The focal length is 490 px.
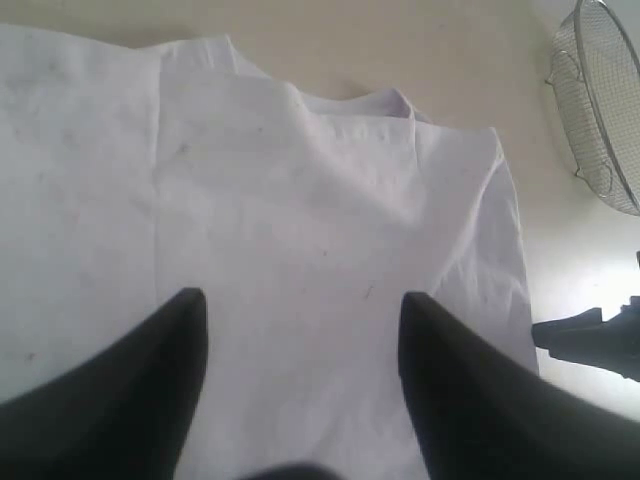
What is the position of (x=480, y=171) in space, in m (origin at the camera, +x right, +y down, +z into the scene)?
(0.153, -0.043, 0.464)

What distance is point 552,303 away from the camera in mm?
539

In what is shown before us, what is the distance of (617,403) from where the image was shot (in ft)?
1.889

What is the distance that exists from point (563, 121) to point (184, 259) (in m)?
0.565

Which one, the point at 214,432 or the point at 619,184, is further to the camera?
the point at 619,184

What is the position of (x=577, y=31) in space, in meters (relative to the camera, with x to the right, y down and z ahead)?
(0.303, -0.218, 0.581)

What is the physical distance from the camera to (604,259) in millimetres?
639

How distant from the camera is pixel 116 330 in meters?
0.250

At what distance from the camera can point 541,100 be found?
63.3 centimetres

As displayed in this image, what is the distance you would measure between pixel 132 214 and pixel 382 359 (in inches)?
8.37

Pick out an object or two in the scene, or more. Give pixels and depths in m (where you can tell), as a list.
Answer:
- shirt [301,200]: 0.321 m
- basket [601,99]

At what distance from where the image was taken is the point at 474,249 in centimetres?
44.0

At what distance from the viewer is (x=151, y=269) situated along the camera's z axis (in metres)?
0.265

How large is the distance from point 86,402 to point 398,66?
445mm

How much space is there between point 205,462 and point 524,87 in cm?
55.2

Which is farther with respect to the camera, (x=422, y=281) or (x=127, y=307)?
(x=422, y=281)

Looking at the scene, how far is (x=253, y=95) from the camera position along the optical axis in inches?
12.32

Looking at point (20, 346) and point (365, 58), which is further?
point (365, 58)
